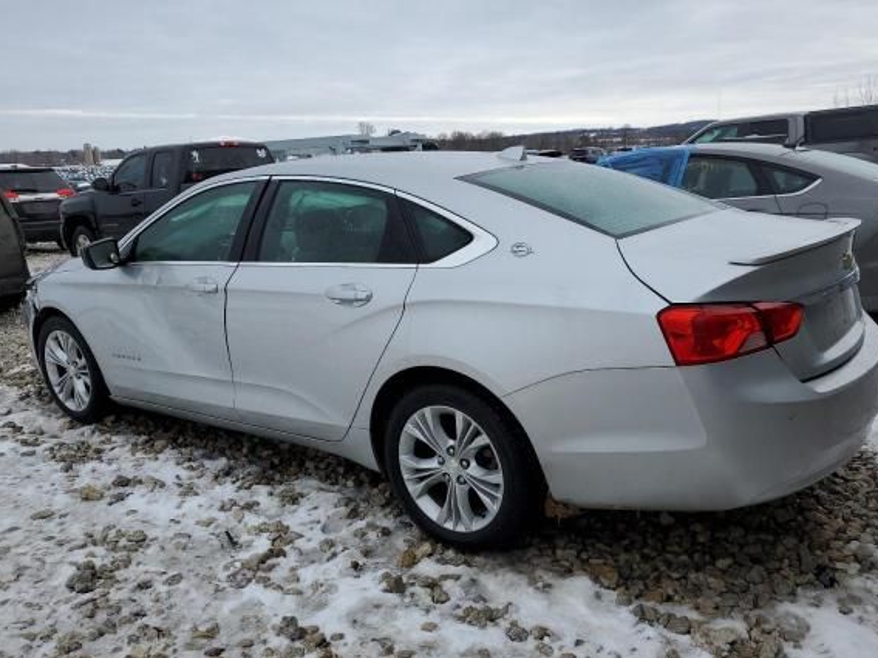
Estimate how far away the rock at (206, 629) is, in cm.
271.4
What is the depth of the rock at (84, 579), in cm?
304.9
